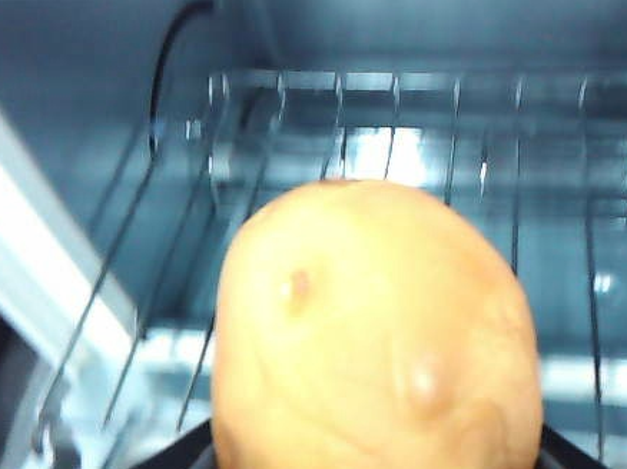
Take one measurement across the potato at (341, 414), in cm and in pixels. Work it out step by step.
Real span ≈ 5.2 cm
Edge pixels: (212, 414), (541, 414)
Apparent span = 541 - 212 = 329 px
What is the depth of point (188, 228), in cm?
27.1
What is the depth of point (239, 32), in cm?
31.7
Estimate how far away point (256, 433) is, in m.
0.092
